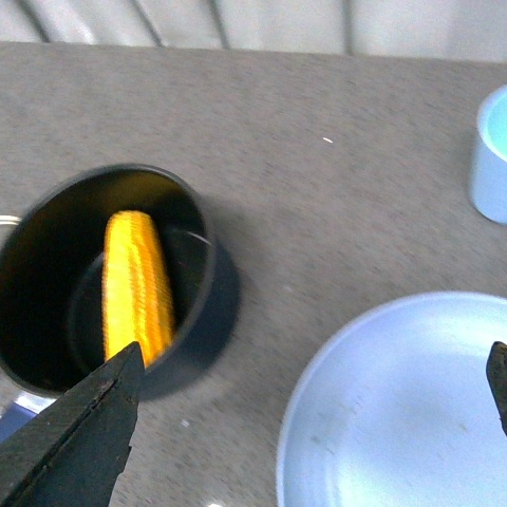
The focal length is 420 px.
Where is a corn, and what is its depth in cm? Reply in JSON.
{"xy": [136, 290], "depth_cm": 30.9}
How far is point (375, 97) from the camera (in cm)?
40.0
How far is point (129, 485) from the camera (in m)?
0.300
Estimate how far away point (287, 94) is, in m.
0.426
